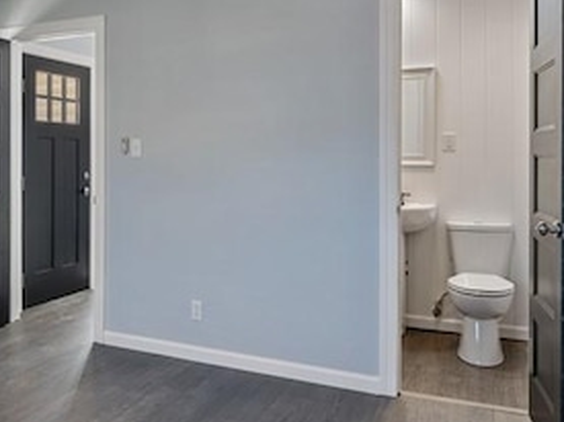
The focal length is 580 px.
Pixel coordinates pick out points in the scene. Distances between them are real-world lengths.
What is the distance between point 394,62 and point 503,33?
4.74ft

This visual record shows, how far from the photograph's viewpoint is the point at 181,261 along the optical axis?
354 cm

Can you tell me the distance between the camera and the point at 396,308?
3151mm

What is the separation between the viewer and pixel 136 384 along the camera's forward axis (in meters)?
3.14

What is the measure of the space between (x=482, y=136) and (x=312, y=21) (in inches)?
65.9

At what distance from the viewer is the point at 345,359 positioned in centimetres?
325

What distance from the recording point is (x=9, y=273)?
404 cm

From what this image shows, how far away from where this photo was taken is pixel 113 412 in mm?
2770

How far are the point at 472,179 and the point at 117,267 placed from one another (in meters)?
2.51

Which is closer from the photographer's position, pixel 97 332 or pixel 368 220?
pixel 368 220

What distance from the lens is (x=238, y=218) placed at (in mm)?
3395

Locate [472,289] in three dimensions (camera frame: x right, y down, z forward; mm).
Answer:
(1043, 428, 3609)

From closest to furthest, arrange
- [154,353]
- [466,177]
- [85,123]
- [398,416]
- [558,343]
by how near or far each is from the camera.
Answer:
[558,343]
[398,416]
[154,353]
[466,177]
[85,123]

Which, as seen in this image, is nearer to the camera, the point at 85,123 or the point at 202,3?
the point at 202,3

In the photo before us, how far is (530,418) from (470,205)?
1.64 m

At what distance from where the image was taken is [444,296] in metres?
4.39

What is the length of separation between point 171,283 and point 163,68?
1352 millimetres

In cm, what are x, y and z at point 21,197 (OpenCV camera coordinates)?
(-205, -10, 424)

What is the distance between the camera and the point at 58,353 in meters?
3.51

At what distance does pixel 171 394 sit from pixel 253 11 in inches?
85.1

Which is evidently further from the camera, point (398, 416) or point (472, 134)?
point (472, 134)

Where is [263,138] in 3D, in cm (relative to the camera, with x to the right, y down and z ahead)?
(-13, -43, 330)

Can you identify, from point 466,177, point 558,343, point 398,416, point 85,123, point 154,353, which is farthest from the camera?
point 85,123
